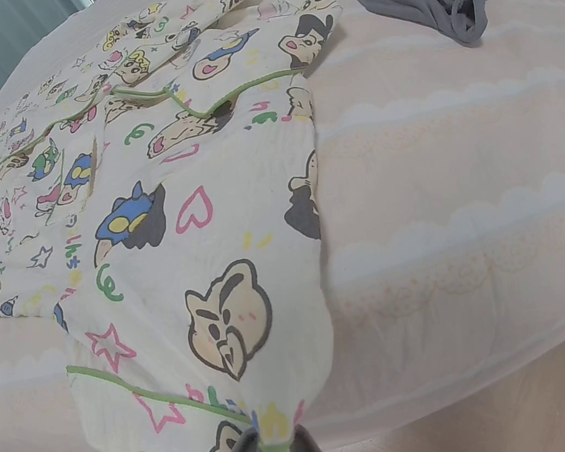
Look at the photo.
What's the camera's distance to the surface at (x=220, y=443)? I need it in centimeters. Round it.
8 centimeters.

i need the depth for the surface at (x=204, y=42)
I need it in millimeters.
Around 245 millimeters.

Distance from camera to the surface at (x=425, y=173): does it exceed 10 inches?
no

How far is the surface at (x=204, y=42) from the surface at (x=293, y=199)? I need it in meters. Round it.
About 0.23 meters, straight-line.

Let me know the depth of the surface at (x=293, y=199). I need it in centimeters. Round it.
It's about 11 centimeters away.

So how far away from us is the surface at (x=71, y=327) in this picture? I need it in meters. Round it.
It's about 0.11 meters away.

